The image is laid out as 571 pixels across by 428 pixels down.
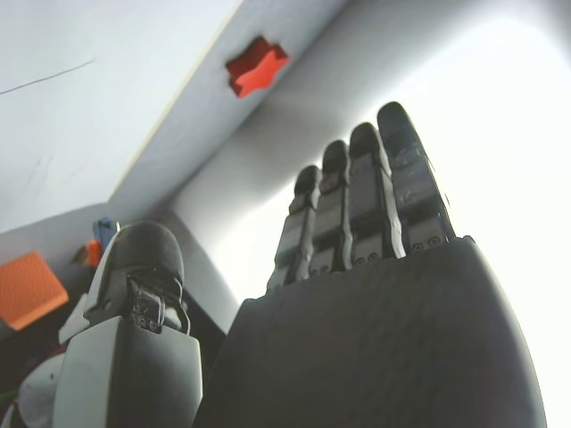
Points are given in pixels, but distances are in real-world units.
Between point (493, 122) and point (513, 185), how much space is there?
0.069m

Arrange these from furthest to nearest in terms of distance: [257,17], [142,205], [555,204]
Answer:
[142,205]
[555,204]
[257,17]

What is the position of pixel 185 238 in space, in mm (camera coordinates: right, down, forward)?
(-200, 18, 490)

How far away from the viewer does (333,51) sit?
0.991 ft

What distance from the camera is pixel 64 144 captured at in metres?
0.187

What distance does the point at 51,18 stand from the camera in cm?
11.2

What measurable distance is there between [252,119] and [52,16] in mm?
272

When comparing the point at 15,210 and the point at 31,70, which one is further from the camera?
the point at 15,210

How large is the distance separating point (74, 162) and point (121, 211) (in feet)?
0.577

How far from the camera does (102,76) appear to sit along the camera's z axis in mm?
157

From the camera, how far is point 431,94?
0.945 feet

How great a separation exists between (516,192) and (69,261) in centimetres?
57.4

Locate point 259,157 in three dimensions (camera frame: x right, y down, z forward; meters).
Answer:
(-0.062, -0.095, 0.396)

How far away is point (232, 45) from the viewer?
0.719ft

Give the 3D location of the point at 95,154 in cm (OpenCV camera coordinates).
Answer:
(-15.8, -5.5, 22.1)

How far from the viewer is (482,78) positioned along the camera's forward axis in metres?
0.271

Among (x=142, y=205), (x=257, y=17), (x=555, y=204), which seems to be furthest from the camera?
(x=142, y=205)

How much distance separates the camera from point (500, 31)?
25.3cm

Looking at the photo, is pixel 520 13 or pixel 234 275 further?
pixel 234 275

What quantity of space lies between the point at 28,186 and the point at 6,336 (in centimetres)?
53.1

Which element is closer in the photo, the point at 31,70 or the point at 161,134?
the point at 31,70

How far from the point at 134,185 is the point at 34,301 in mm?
156

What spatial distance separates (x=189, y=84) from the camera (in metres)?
0.222
